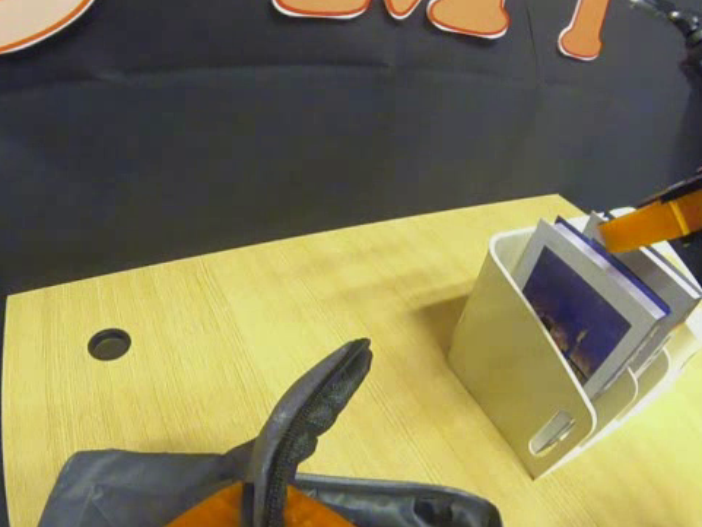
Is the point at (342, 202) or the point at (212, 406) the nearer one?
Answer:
The point at (212, 406).
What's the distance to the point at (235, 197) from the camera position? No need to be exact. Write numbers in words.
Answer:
Sixty-five centimetres.
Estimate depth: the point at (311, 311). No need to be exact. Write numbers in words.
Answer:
Sixty-five centimetres.
